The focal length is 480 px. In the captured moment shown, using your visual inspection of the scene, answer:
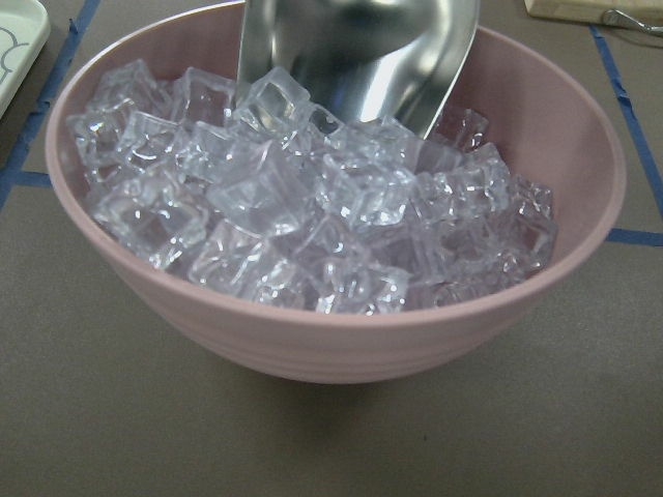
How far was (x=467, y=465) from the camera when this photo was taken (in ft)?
0.72

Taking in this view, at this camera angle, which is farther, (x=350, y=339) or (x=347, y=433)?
(x=347, y=433)

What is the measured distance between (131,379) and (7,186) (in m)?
0.14

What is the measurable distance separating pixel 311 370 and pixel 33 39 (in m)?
0.30

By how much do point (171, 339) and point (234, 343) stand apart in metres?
0.11

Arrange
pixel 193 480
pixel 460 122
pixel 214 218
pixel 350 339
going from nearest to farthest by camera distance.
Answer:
pixel 350 339 < pixel 214 218 < pixel 193 480 < pixel 460 122

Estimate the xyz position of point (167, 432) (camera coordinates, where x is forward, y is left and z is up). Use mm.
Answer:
(213, 73, -80)

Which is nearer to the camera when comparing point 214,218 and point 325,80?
point 214,218

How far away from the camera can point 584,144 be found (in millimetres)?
197

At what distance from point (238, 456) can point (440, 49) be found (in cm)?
19.9

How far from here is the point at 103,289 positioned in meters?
0.24

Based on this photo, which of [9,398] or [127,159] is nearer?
[127,159]

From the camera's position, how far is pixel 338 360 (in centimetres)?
13.6

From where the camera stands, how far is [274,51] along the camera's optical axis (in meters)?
0.21

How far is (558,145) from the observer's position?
0.21m

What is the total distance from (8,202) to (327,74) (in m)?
0.19

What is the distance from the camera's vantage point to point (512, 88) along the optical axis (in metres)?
0.23

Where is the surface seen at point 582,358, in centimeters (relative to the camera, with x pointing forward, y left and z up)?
(25.3, -13.2, -5.7)

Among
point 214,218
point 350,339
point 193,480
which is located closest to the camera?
point 350,339

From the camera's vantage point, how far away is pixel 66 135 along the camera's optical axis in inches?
6.36

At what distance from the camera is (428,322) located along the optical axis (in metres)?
0.12

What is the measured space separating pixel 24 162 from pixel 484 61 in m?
0.26

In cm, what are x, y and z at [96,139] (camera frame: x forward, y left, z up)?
(17.2, 8.4, 4.0)
